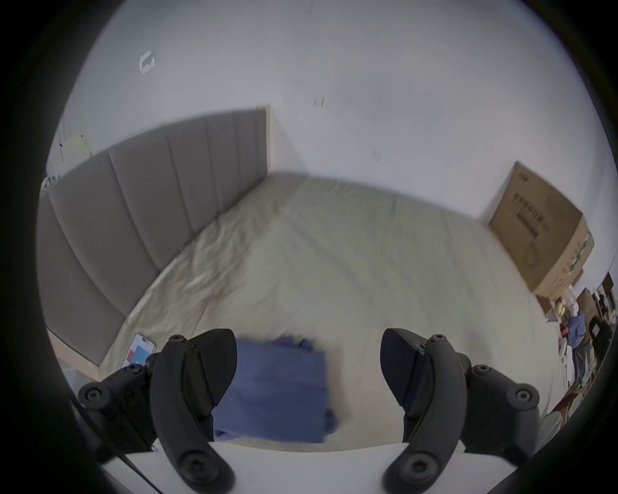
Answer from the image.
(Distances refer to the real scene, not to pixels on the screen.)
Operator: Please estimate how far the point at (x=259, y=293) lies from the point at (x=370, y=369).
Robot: 28.8 cm
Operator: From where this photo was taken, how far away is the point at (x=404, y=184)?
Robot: 89.5 cm
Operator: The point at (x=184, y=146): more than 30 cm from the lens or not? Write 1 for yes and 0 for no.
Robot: 1
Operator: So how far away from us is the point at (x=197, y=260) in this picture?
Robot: 44.9 cm
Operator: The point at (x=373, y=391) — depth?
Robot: 25.2 cm
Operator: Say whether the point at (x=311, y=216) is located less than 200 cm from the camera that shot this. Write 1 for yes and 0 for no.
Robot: 1
